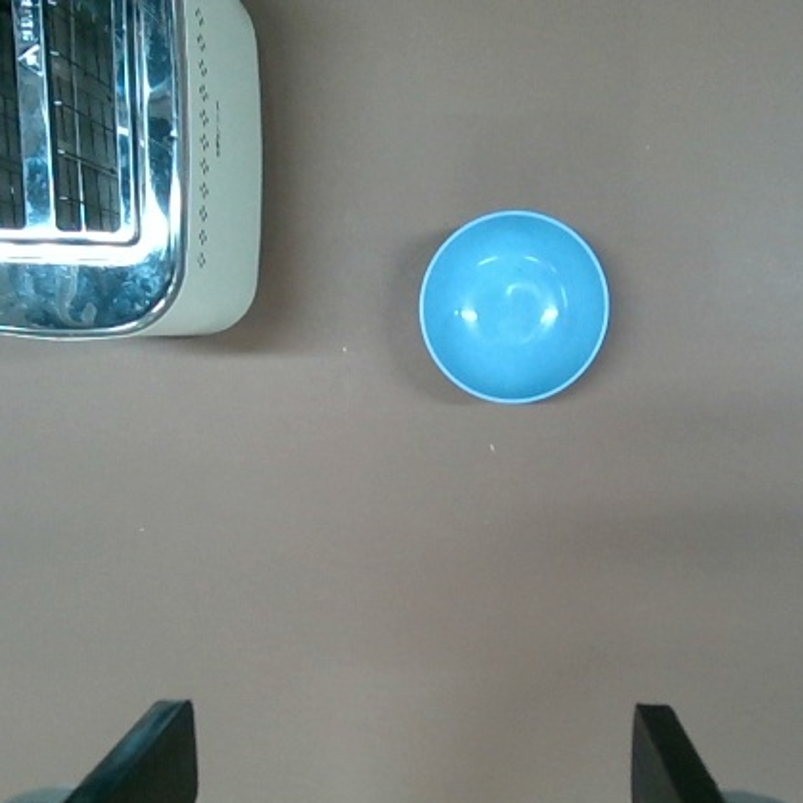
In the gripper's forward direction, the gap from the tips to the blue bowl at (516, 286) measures 0.411 meters.
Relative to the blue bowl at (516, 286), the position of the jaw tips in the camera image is lower.
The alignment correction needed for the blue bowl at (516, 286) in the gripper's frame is 0.052 meters right and 0.164 meters up.
